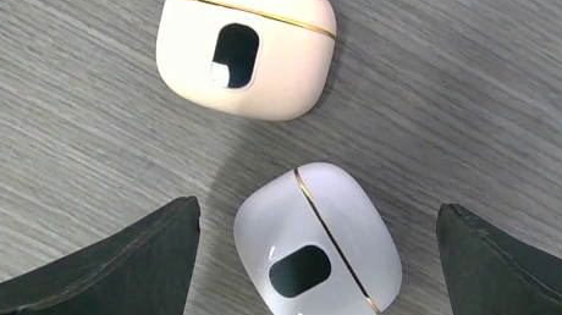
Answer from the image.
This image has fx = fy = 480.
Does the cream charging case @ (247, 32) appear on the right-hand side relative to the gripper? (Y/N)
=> N.
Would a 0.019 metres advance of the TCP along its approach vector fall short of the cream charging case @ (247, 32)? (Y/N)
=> Y.
